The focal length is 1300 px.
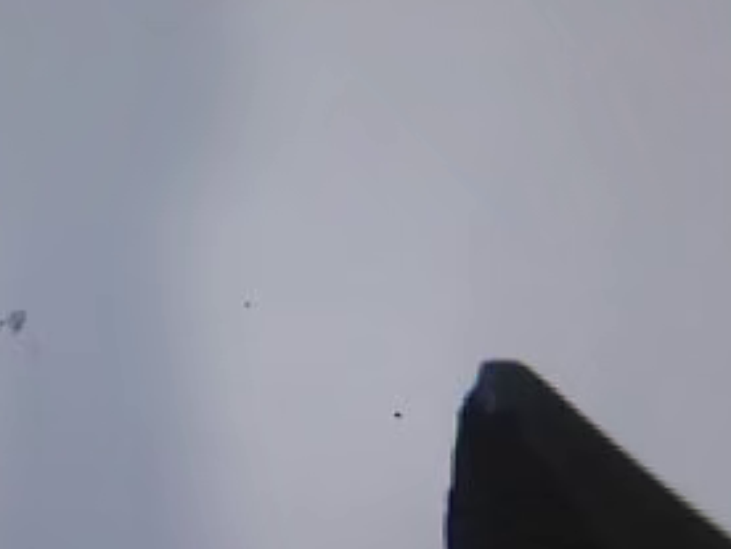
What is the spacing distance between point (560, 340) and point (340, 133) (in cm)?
7.1

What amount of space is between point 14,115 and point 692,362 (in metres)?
0.168

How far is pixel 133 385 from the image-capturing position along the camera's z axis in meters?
0.314

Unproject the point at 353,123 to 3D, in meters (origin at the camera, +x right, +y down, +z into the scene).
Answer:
(-0.003, -0.035, 0.303)

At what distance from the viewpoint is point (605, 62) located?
303mm

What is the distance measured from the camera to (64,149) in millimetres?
300

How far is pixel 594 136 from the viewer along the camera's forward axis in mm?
307

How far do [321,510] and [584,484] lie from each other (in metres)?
0.231

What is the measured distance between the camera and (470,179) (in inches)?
12.10

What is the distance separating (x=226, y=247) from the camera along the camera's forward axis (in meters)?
0.308

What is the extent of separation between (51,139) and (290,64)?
0.059 meters

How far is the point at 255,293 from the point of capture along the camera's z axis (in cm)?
31.1

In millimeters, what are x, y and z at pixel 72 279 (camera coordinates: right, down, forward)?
(-70, 2, 307)

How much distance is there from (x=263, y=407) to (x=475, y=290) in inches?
2.27

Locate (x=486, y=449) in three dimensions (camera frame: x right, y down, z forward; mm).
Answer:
(9, 14, 110)

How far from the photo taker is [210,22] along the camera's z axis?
29.5 cm

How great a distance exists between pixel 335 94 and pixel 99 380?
0.089m

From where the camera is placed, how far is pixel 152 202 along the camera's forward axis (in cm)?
30.4
